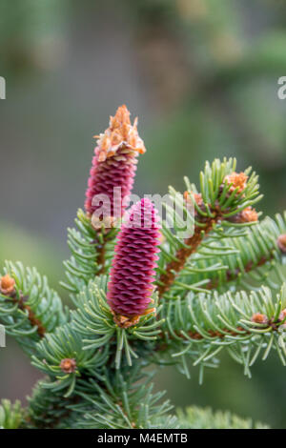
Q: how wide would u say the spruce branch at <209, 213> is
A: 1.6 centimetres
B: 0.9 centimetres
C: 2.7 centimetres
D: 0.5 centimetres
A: C
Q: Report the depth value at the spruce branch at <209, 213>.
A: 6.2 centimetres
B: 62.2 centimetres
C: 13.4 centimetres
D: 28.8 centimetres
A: D
